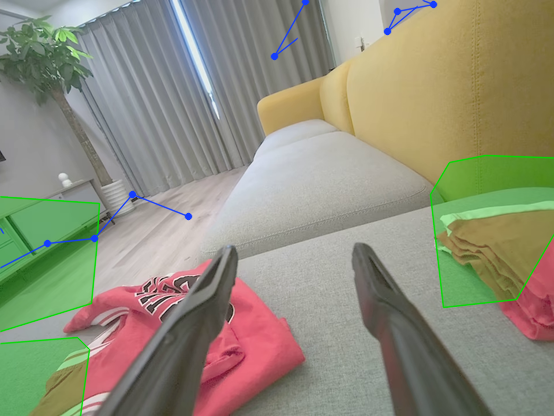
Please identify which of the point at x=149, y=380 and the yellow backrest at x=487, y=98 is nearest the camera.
point at x=149, y=380
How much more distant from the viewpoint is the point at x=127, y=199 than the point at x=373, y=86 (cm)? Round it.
227
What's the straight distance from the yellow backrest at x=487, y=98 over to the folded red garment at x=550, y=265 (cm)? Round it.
38
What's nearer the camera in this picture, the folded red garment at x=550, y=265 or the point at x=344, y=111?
folded red garment at x=550, y=265
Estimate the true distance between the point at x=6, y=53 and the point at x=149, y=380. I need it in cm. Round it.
395
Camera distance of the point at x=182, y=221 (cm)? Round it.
222
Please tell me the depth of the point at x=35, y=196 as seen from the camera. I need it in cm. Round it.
257
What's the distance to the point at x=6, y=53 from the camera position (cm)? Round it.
275
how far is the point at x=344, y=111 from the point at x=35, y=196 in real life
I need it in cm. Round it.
272
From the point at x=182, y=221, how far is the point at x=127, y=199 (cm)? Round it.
140
